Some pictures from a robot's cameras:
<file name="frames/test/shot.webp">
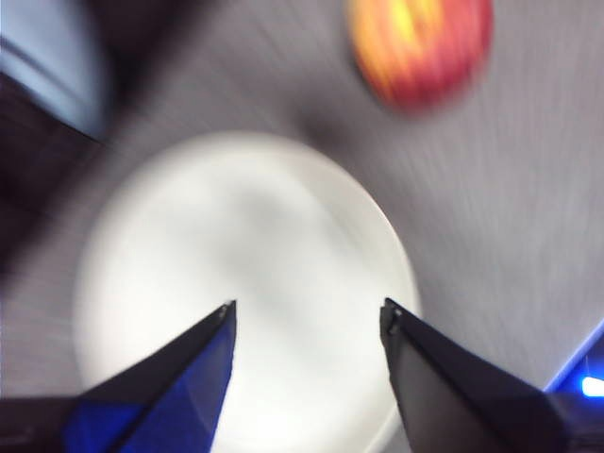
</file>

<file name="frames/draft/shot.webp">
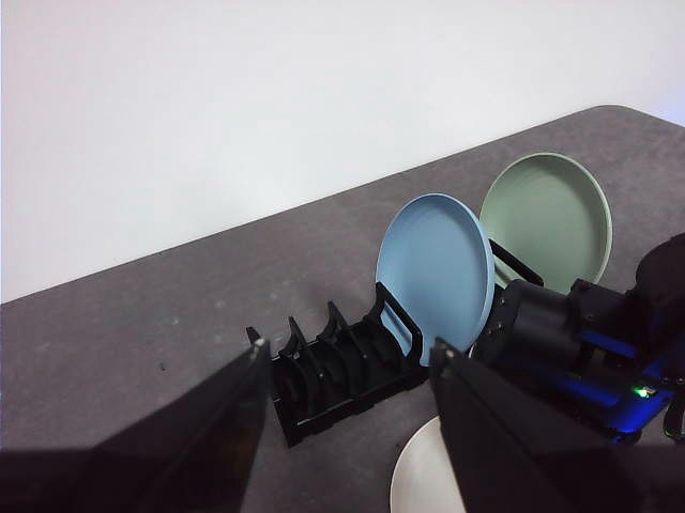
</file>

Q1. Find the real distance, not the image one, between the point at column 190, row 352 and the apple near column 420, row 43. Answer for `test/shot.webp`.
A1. 178 millimetres

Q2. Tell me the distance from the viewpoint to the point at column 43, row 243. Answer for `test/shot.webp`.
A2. 327 millimetres

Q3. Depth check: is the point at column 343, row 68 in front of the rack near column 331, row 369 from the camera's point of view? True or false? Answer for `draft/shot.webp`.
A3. false

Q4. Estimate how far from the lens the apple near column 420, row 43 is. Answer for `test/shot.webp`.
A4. 205 millimetres

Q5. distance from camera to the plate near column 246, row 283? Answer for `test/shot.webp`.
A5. 277 millimetres

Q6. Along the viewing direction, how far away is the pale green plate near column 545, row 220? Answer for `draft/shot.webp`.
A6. 609 millimetres

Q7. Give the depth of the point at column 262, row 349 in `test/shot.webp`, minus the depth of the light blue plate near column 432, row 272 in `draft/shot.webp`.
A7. -314 millimetres

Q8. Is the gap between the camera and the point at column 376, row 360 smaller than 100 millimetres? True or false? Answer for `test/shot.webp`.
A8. false

